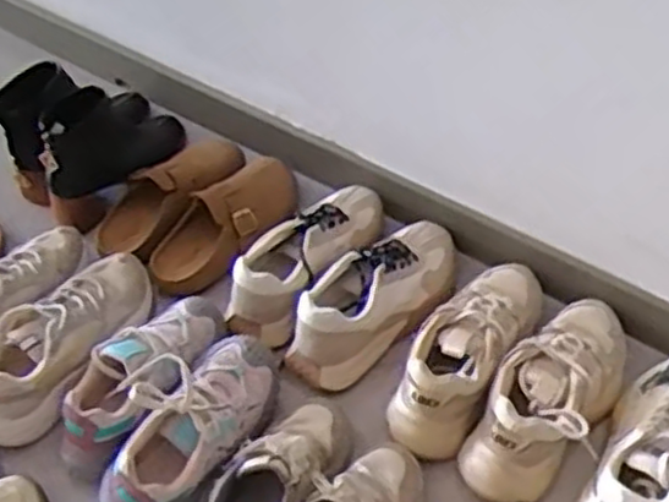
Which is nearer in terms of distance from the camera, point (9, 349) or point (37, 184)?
point (9, 349)

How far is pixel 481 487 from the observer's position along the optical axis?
862 mm

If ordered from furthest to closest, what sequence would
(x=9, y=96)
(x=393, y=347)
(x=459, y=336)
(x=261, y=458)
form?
(x=9, y=96) > (x=393, y=347) > (x=459, y=336) > (x=261, y=458)

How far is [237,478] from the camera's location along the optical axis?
2.705ft

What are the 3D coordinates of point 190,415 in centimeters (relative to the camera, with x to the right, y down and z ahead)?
(-14.0, 16.0, 83.8)

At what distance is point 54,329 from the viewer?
3.058 ft

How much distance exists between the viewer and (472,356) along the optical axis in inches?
35.02

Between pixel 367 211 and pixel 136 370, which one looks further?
pixel 367 211

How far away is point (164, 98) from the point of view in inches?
53.94

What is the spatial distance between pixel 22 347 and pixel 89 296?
0.10 metres

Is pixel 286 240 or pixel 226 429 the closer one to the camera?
pixel 226 429

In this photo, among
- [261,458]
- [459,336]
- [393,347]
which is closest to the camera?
[261,458]

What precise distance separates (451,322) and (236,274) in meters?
0.24

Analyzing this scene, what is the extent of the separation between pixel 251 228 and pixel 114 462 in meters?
0.35

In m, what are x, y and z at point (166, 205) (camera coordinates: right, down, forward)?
(-0.213, -0.058, 1.095)

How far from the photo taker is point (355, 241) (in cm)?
103.4

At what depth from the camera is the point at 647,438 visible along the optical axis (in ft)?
2.68

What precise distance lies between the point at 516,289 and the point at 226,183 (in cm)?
38.0

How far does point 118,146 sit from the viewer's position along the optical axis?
3.681 ft

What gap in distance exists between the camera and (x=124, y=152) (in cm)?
112.8

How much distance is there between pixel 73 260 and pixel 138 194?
12.2 centimetres

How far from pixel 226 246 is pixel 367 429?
0.28m

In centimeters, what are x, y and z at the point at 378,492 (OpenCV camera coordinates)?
(4.2, 23.0, 83.1)
